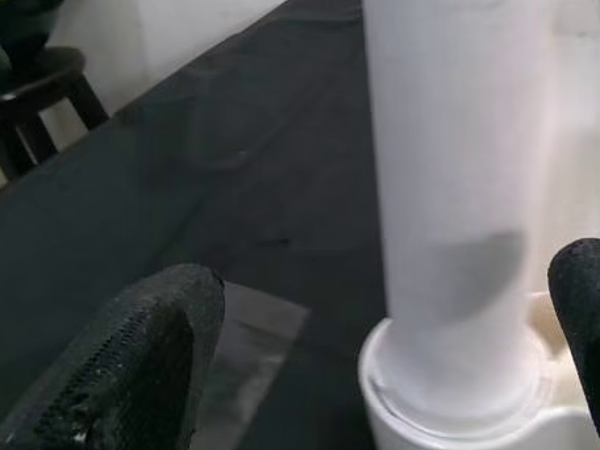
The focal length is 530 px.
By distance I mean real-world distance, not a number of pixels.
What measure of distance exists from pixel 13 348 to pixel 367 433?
166 mm

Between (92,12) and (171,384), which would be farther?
(92,12)

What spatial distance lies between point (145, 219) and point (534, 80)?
0.260m

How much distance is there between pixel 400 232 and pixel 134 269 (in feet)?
0.643

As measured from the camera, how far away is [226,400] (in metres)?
0.207

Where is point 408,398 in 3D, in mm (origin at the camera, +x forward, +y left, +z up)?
(151, -31, -49)

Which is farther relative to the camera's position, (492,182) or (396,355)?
(396,355)

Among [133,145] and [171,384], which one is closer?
[171,384]

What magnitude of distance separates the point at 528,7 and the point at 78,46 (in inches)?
36.31

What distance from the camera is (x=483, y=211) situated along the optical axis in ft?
0.354

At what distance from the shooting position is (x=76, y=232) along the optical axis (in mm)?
322

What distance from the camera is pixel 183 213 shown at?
319mm

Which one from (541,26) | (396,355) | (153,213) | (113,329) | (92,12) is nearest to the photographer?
(113,329)

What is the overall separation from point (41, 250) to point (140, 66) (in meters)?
0.651

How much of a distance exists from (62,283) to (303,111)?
220 mm

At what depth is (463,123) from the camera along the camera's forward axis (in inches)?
4.04

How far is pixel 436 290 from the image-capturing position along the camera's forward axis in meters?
0.122

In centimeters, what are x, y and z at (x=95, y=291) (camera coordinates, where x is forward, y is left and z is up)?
(27.5, 10.1, -3.3)

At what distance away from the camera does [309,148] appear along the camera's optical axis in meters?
0.365

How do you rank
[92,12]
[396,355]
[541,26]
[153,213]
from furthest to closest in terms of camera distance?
[92,12] → [153,213] → [396,355] → [541,26]

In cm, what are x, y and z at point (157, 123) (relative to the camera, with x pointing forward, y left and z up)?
(44.2, 11.6, 8.3)

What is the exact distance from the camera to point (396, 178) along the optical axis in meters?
0.114

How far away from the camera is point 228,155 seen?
1.226 ft
